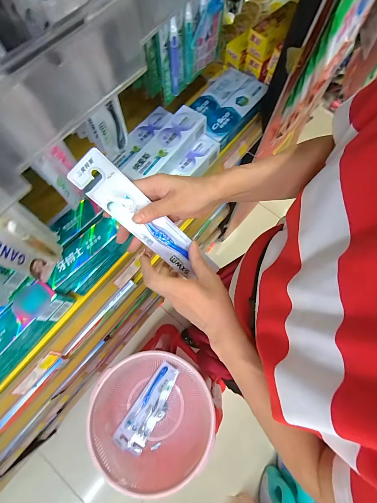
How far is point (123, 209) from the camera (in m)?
0.316
